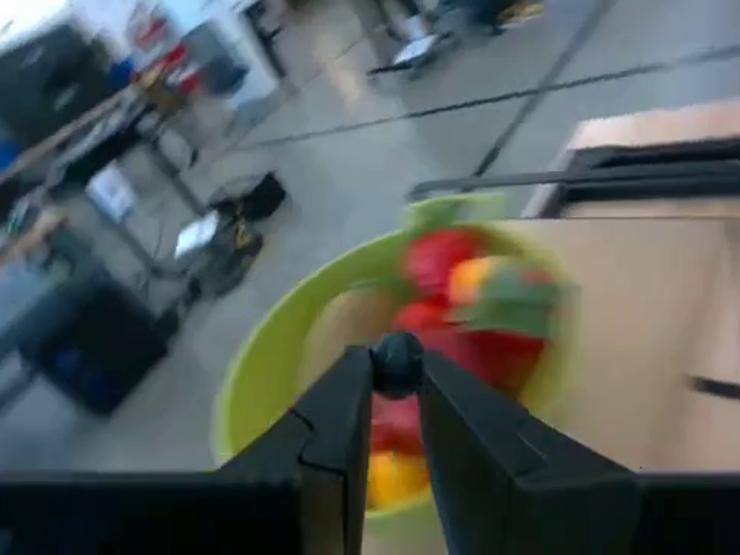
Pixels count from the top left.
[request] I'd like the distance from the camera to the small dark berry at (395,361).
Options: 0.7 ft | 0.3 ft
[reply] 0.3 ft
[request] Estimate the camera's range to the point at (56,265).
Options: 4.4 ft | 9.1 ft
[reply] 9.1 ft
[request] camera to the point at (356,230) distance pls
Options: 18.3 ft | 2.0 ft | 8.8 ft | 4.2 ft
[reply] 8.8 ft
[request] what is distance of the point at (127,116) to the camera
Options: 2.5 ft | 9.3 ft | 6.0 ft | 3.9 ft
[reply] 9.3 ft
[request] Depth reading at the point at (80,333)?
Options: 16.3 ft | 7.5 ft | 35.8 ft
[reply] 7.5 ft
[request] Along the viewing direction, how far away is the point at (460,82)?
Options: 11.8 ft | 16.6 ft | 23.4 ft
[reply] 11.8 ft
